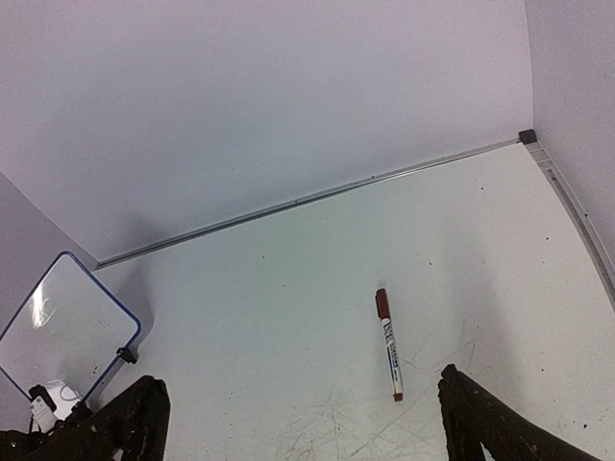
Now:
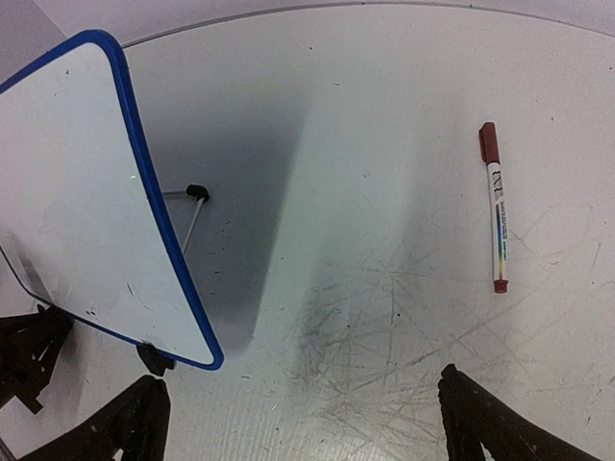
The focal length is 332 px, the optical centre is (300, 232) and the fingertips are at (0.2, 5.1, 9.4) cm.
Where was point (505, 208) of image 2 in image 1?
[396, 346]
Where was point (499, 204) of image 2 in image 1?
[389, 346]
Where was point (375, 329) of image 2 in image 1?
[326, 440]
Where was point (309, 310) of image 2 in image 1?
[287, 436]
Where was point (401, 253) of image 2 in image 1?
[334, 391]
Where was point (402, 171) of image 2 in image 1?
[328, 339]
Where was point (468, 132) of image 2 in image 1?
[368, 299]
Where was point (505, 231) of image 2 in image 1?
[396, 362]
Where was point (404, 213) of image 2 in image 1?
[333, 366]
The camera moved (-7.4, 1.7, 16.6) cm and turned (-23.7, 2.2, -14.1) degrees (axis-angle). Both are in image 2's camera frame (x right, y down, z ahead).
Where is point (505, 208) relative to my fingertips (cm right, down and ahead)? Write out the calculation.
Match in image 1: (396, 346)
Lens distortion: too large to triangulate
Estimated depth ~ 21.7 cm
Right of the camera ~ 15.5 cm
Down from the camera ~ -1.8 cm
Offset = (right, down, depth) - fingertips = (15.5, -1.8, 21.7) - (0.2, 5.1, 9.4) = (15.3, -6.9, 12.3) cm
Would the fingertips close on that exact spot? no
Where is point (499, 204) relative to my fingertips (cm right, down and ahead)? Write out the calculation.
Match in image 1: (389, 346)
Lens distortion: too large to triangulate
Estimated depth ~ 21.4 cm
Right of the camera ~ 14.7 cm
Down from the camera ~ -2.1 cm
Offset = (right, down, depth) - fingertips = (14.7, -2.1, 21.4) - (0.2, 5.1, 9.4) = (14.5, -7.2, 12.0) cm
Would the fingertips close on that exact spot? no
